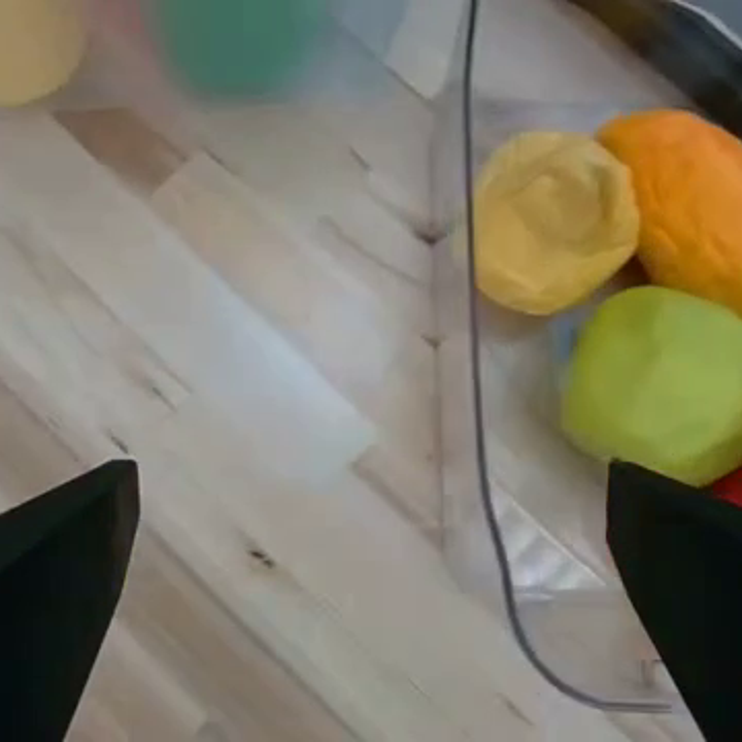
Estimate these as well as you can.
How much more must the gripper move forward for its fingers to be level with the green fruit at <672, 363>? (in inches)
About 4.8in
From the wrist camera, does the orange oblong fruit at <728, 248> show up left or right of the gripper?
Right
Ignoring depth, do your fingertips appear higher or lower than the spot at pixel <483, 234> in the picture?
Lower
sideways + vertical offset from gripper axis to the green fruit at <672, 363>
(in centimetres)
Right by 11.6cm, then down by 2.3cm
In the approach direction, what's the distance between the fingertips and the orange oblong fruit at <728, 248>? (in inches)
About 6.2in
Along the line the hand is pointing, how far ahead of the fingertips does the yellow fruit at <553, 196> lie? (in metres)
About 0.164m
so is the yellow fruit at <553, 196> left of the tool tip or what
Nope
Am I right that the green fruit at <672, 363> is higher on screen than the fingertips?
Yep
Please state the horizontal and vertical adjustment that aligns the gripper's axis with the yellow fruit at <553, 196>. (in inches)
Right by 3.2in, then up by 1.2in
